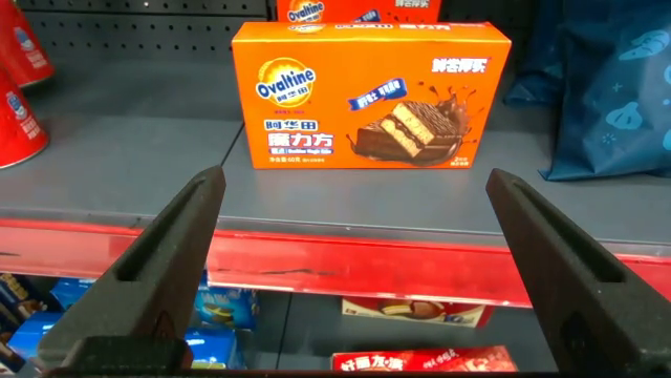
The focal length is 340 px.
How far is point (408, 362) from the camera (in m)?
0.46
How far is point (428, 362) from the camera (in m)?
0.46
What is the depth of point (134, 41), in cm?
46.6
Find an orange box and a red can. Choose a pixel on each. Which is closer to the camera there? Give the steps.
Orange box: at (367, 95), depth ≈ 24.0 cm
Red can: at (24, 61), depth ≈ 33.8 cm
Depths: 24.0 < 33.8
Closer to the camera: orange box
